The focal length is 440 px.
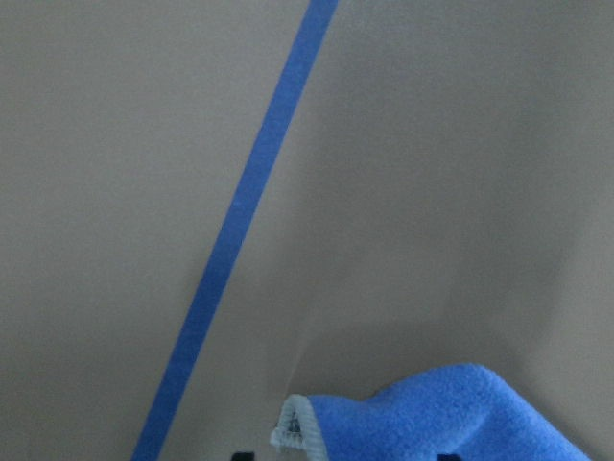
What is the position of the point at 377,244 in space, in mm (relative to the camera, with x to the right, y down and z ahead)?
(28, 6, 178)

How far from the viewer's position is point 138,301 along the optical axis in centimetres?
17.6

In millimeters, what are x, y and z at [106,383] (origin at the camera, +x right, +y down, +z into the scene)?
(-81, 62, 178)

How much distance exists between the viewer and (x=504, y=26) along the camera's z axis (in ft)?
0.569

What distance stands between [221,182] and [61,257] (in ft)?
0.225

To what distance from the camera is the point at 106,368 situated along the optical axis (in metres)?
0.177

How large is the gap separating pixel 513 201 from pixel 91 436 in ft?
0.642

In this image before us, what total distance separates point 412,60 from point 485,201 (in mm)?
63

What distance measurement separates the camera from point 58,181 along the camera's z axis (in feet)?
0.559

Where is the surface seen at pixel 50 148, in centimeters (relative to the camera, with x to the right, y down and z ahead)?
(-9.9, -3.1, 16.9)

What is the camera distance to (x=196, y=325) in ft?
0.582

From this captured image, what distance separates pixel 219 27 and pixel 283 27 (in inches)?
0.96

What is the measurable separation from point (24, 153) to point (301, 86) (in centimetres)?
10.9

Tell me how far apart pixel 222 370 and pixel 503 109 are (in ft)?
0.503

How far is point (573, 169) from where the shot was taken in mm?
179

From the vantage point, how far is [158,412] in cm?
18.0

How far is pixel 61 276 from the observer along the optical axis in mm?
174

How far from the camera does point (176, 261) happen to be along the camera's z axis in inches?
6.89
